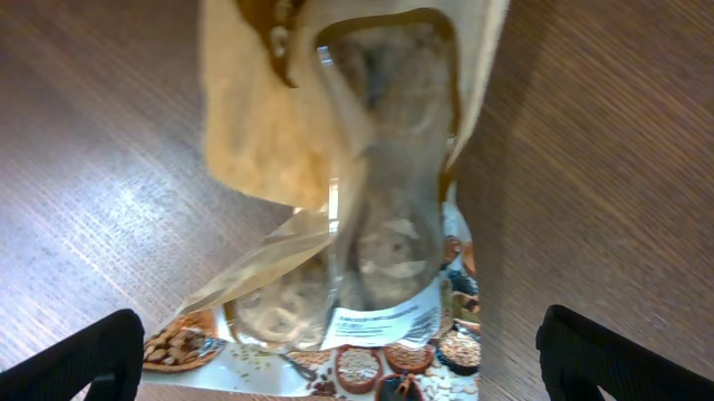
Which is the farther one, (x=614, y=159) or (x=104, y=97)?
(x=104, y=97)

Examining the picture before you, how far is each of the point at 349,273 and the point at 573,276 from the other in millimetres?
105

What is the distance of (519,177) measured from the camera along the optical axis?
15.6cm

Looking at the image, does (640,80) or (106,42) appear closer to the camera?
(640,80)

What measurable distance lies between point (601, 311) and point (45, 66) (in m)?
0.289

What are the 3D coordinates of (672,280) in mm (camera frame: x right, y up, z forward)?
(135, -34, 154)

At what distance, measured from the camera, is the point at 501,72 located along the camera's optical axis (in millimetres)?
150

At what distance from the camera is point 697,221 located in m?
0.149

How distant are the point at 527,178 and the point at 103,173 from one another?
20.4 centimetres

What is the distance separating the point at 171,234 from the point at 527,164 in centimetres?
17.3

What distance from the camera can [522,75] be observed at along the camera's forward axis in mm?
149

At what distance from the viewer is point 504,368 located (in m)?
0.170

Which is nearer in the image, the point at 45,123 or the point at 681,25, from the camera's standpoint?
the point at 681,25

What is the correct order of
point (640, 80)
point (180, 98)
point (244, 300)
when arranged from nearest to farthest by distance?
point (244, 300) → point (640, 80) → point (180, 98)

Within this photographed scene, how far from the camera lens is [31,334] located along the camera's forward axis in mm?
206

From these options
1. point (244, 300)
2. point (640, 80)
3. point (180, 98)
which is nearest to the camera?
point (244, 300)

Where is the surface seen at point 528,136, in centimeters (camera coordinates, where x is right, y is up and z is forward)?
(7.2, 2.8, 15.2)

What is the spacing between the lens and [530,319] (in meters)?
0.165

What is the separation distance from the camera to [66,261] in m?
0.194

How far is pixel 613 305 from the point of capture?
0.521 ft

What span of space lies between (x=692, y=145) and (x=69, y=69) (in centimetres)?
28.1

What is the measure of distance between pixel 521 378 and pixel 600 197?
0.298 ft

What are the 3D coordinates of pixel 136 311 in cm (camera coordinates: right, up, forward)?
(-11.9, -5.9, 19.3)
